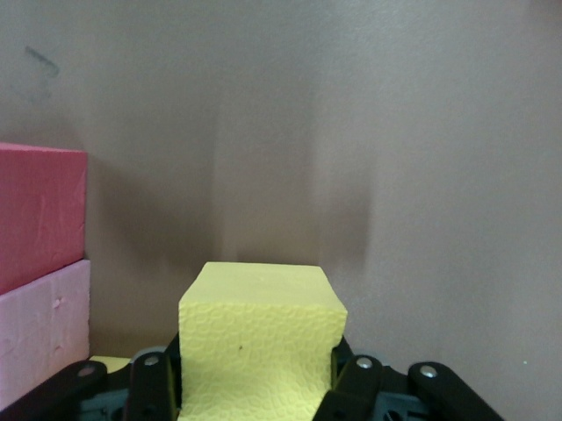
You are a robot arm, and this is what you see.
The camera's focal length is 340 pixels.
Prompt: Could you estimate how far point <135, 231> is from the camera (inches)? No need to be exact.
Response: About 7 inches

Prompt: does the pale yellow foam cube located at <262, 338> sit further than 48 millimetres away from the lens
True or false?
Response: True

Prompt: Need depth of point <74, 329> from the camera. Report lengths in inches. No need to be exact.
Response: About 7 inches

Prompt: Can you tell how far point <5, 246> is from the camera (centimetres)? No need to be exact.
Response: About 14 centimetres

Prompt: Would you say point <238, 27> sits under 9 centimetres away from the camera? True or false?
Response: False

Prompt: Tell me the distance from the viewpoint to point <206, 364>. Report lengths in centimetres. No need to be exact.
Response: About 12 centimetres

